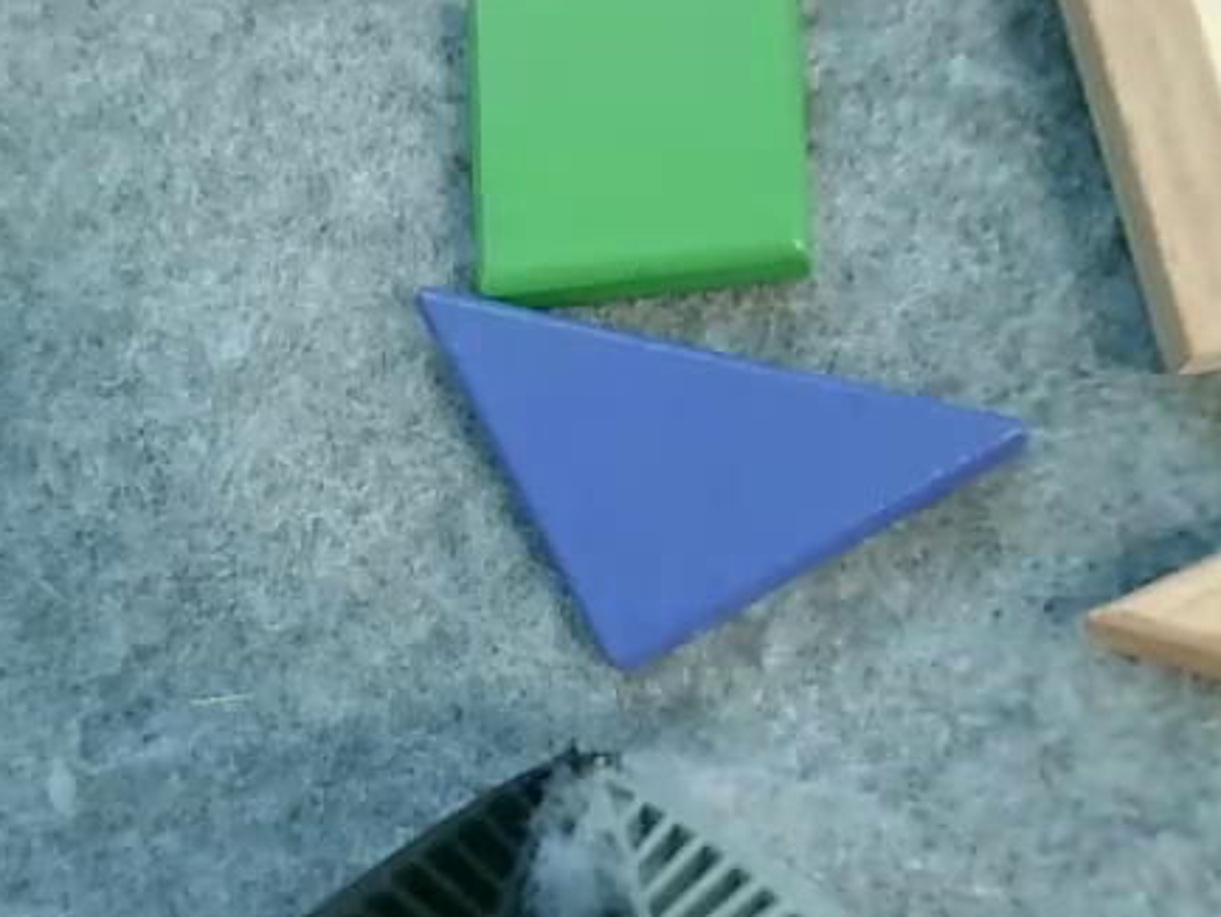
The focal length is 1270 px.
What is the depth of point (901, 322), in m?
0.132
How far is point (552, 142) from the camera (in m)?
0.132
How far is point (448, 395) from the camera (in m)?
0.141
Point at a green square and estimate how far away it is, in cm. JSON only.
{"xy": [640, 116], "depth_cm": 13.1}
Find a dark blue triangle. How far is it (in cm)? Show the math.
Location: (704, 488)
Edges: (657, 656), (724, 357)
Size in the image = √((724 - 657)² + (656 - 357)²) = 306 px
True size ≈ 3.1 cm
Distance = focal length × true size / size in the image = 1270 × 3.1 / 306 = 12.9 cm
